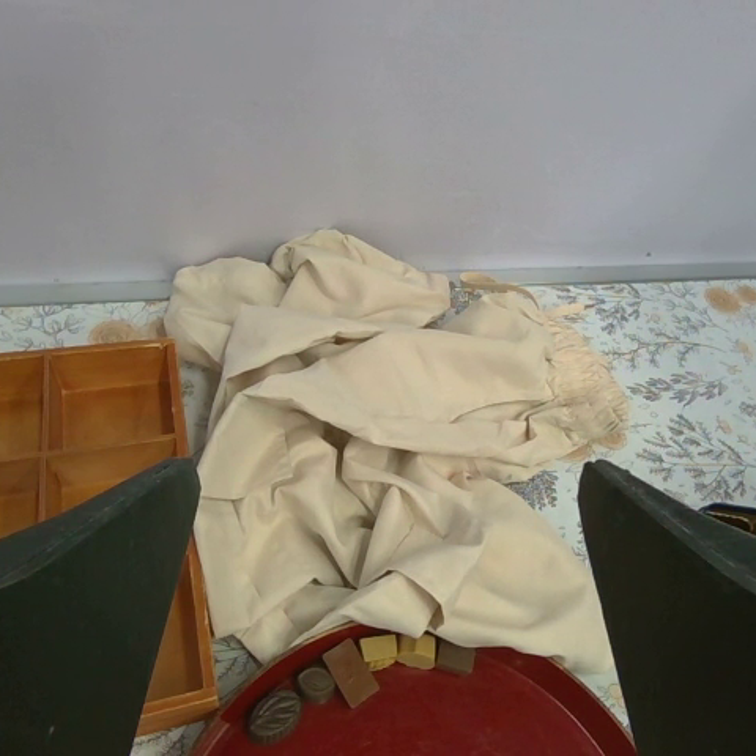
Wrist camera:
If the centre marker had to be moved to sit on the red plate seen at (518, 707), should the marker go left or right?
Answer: right
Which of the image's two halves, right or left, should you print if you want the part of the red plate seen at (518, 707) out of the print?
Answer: left
